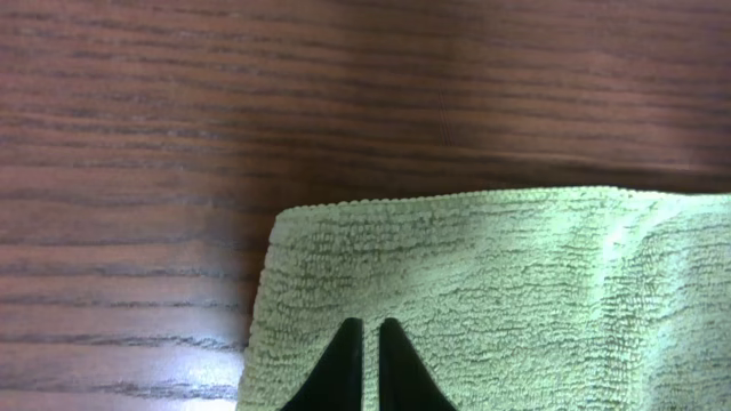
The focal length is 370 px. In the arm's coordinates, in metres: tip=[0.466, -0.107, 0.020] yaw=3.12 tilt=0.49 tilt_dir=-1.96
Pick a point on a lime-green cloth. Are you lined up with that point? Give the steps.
Lime-green cloth: pixel (554, 289)
Where the gripper would land: (350, 310)
Offset right in the picture ≈ 0.073 m
Offset up in the picture ≈ 0.005 m
Picture right, in the arm's axes = (cos(yaw), sin(yaw)) = (cos(3.12), sin(3.12)) = (-1.000, 0.022)
Picture up, in the arm's axes = (-sin(yaw), cos(yaw)) = (-0.022, -1.000)
Move = offset right × picture right + offset up × picture up = 0.073 × (-1.000, 0.022) + 0.005 × (-0.022, -1.000) = (-0.073, -0.003) m
New position = tip + move = (0.466, -0.107) + (-0.073, -0.003) = (0.393, -0.110) m
Length of the move = √((-0.073)² + (-0.003)²) = 0.073 m
Lined up (within 0.02 m)? 0.073 ≥ 0.02, so no
